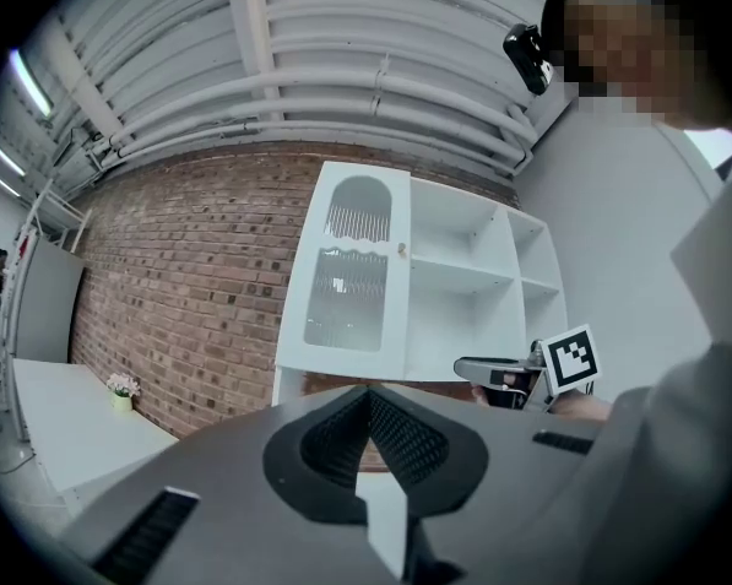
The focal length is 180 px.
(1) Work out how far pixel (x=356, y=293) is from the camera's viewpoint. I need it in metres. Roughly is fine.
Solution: I'd estimate 0.45 m.
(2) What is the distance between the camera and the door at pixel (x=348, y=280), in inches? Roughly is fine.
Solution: 18 in.
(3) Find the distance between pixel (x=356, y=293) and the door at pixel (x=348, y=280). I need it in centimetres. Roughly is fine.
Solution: Estimated: 4 cm.
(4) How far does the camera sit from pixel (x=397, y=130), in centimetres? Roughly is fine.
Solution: About 89 cm.
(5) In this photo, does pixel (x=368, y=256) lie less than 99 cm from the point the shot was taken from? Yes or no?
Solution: yes
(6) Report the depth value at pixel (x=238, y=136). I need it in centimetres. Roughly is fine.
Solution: 95 cm.
